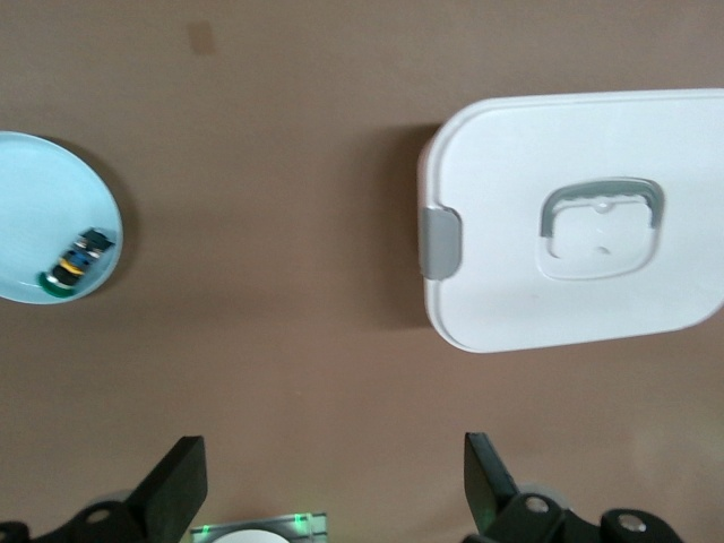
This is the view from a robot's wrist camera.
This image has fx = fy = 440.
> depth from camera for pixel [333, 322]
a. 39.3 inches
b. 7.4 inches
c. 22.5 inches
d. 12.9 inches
c
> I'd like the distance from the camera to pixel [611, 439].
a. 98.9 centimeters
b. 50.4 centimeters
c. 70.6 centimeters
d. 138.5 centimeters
c
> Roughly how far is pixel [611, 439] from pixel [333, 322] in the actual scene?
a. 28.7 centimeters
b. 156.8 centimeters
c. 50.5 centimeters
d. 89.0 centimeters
c
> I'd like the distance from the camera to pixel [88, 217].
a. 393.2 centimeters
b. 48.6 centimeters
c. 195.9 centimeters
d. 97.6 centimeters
b
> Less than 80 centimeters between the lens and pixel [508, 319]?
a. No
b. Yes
b
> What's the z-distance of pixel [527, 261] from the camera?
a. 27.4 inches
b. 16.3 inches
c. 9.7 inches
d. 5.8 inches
b
